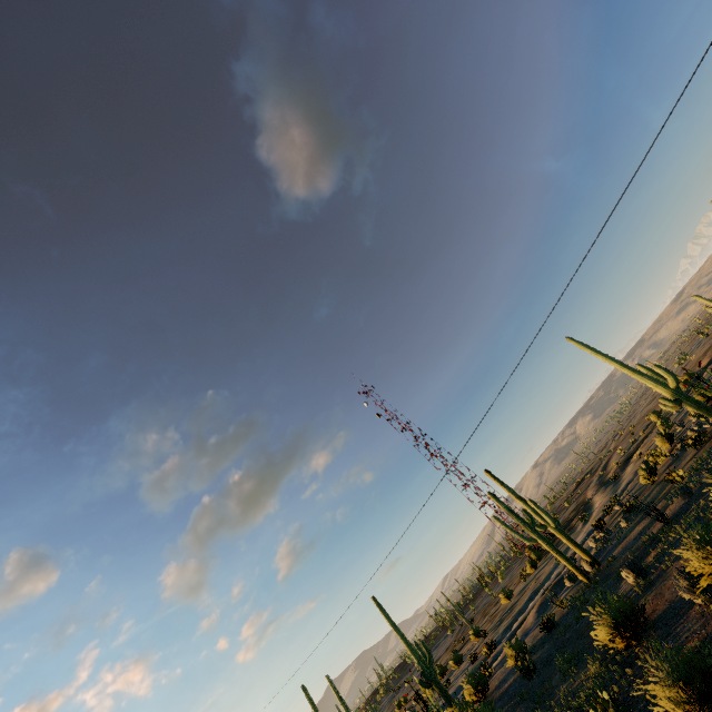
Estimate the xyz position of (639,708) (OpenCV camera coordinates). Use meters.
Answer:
(8.52, 10.59, 10.71)

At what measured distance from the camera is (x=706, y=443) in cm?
2691

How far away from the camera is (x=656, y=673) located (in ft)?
27.4

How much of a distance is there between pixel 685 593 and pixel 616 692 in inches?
164

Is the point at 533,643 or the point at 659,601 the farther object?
the point at 533,643

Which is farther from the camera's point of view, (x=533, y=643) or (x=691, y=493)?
(x=533, y=643)

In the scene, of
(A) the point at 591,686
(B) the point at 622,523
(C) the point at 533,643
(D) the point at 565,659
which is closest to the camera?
(A) the point at 591,686

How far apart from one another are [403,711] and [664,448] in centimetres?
7695

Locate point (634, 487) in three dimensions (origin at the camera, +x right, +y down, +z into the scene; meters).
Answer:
(30.11, 14.25, 38.47)

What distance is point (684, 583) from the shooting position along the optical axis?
40.8ft

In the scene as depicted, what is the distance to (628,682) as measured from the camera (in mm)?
11977

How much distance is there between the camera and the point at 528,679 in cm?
2027

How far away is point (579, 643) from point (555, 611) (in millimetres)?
10011

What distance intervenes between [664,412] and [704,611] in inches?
3145

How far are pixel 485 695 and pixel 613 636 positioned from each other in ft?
56.3

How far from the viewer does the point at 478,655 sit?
4228 centimetres

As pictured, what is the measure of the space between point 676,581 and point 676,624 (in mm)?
1390

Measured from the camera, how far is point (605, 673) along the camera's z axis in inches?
536

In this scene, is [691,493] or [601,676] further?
[691,493]

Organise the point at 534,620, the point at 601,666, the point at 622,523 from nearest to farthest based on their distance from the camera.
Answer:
the point at 601,666 < the point at 622,523 < the point at 534,620

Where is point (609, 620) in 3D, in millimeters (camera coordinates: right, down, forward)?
(10486, 10947, 14750)

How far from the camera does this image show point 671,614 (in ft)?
43.1

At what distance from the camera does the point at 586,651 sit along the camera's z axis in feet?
55.5
